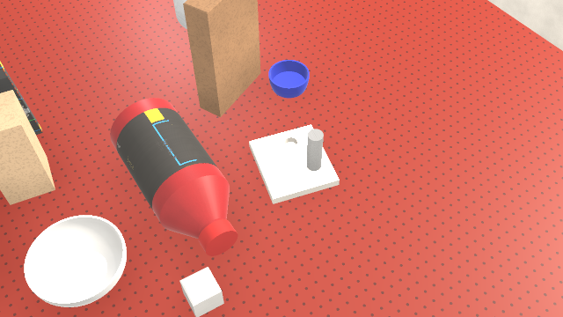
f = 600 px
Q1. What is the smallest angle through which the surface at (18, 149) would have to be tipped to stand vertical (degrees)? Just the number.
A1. 0

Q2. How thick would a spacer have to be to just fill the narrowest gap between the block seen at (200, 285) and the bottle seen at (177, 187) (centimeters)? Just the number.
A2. 0.9

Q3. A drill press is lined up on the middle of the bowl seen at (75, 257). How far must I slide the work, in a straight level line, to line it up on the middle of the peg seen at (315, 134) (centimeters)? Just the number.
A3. 22.7

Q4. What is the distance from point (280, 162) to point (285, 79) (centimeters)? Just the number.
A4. 11.7

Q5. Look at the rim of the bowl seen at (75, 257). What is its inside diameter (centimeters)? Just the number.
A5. 7.7

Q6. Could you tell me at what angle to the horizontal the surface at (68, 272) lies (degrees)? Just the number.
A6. 0

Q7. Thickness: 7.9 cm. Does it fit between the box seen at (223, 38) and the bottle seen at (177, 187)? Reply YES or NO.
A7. NO

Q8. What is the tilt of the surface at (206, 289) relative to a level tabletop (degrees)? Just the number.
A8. 0

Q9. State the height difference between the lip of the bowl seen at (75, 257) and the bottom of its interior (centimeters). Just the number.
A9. 2.5

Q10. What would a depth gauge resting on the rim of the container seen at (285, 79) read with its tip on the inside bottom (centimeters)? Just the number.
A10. 1.4

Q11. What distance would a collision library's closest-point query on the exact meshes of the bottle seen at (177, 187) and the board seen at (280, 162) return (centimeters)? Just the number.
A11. 4.1

